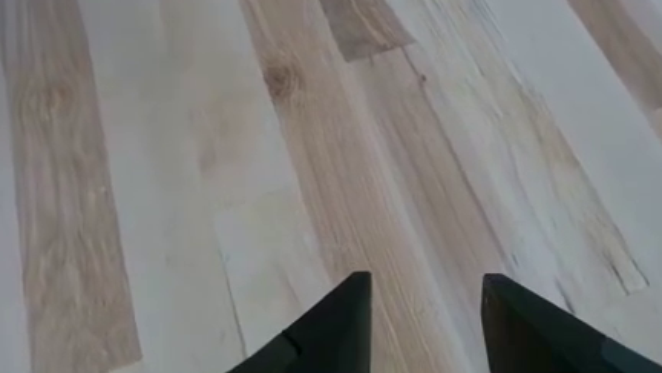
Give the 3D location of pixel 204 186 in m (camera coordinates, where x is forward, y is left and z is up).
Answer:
(0.250, 0.061, 0.000)

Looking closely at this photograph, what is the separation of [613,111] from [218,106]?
8.02 inches

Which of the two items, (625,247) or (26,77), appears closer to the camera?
(625,247)

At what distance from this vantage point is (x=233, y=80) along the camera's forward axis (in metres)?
0.275

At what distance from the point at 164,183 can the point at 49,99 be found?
3.46 inches

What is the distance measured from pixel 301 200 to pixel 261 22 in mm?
113

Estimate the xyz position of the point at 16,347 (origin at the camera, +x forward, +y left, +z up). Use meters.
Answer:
(0.228, 0.137, -0.071)

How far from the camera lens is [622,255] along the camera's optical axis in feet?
0.689

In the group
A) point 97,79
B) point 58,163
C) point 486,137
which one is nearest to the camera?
point 486,137

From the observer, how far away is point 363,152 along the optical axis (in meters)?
0.247

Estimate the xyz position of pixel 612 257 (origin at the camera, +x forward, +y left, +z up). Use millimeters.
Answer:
(210, -126, -32)

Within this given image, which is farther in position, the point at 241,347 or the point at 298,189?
the point at 298,189

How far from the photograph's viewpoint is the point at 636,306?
0.200 metres

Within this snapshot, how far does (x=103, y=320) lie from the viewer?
22.8cm

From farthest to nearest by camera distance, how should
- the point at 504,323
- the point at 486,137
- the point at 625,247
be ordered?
the point at 486,137, the point at 625,247, the point at 504,323

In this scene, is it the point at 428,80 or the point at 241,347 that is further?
the point at 428,80

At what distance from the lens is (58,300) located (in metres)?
0.235

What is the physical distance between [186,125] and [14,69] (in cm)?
10.9

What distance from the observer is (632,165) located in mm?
227

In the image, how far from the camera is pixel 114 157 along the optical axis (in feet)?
0.865

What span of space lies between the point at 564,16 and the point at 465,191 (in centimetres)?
12.3

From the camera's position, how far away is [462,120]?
248 mm

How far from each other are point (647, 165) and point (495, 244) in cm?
8.6
